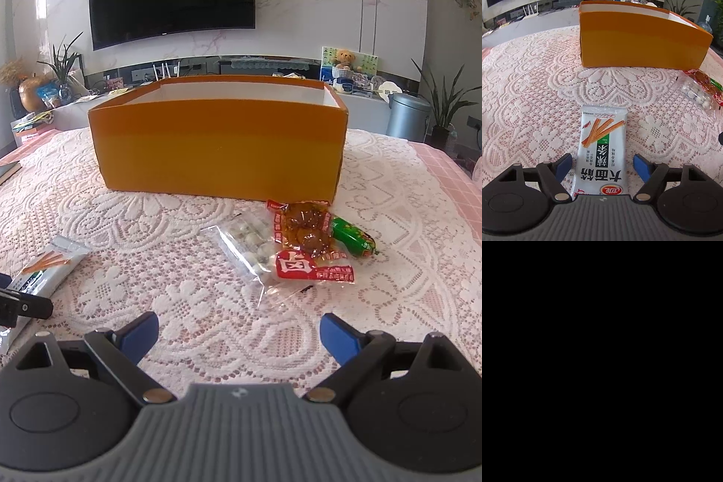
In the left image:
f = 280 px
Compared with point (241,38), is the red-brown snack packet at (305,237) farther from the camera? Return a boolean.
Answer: False
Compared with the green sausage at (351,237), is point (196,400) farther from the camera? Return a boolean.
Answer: False
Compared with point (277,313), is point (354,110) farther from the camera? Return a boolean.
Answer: True
